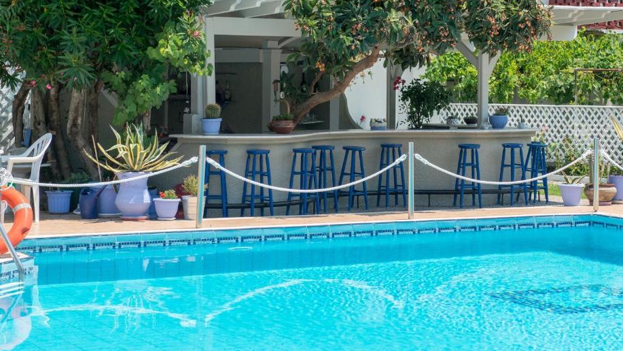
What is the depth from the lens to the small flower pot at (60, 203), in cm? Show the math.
Edges: (46, 201), (70, 201)
Actual size parallel to the image plane ≈ 30.8 cm
Apparent size = 70 − 46 = 24 px
Focal length ≈ 930 px
Distance from the camera = focal length × actual size ÷ apparent size = 930 × 30.8 ÷ 24 = 1193.5 cm
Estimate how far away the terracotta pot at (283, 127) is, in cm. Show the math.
Edges: (268, 126), (295, 127)
Actual size parallel to the image plane ≈ 36.2 cm
Apparent size = √((295 − 268)² + (127 − 126)²) = 27 px
Distance from the camera = focal length × actual size ÷ apparent size = 930 × 36.2 ÷ 27 = 1246.9 cm
